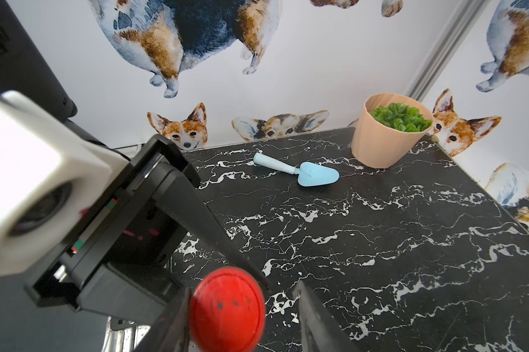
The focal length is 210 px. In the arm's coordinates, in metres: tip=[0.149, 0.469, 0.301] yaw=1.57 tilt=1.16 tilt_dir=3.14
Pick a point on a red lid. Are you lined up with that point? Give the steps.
Red lid: at (226, 319)
Spot straight below the gripper: (246, 298)
Offset right in the picture ≈ -0.008 m
Offset up in the picture ≈ -0.010 m
Picture right, in the arm's axes = (cos(yaw), sin(yaw)) = (cos(1.57), sin(1.57)) = (0.001, 1.000)
Picture up, in the arm's axes = (-sin(yaw), cos(yaw)) = (-1.000, 0.001)
Move = offset right * picture right + offset up * picture up = -0.008 * (0.001, 1.000) + (-0.010) * (-1.000, 0.001) = (0.010, -0.008) m
New position = tip + move = (0.149, 0.469) + (0.010, -0.008) = (0.159, 0.461) m
Length of the move = sqrt(0.010^2 + (-0.008)^2) = 0.013 m
Lined up (within 0.02 m)? 0.013 < 0.02, so yes
